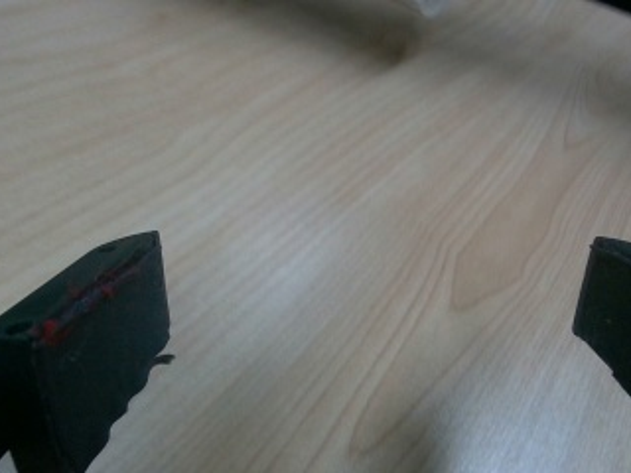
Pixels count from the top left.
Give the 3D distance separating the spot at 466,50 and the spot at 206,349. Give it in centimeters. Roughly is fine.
25

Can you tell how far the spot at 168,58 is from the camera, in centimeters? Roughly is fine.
22

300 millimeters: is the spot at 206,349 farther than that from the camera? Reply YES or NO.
NO.

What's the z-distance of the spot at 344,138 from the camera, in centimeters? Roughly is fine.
20

